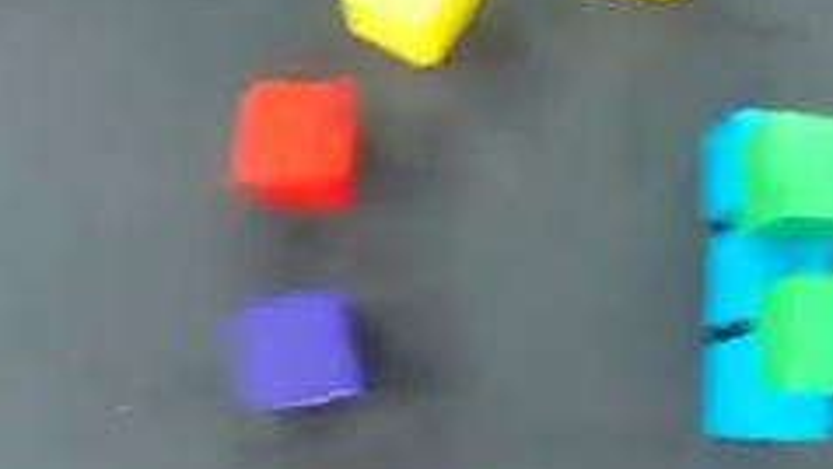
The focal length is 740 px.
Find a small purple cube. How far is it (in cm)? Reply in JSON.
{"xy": [292, 341], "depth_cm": 19.6}
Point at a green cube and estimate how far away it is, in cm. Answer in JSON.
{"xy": [827, 323], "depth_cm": 17.9}
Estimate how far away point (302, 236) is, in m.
0.230
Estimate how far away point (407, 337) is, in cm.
22.9
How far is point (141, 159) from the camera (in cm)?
22.8
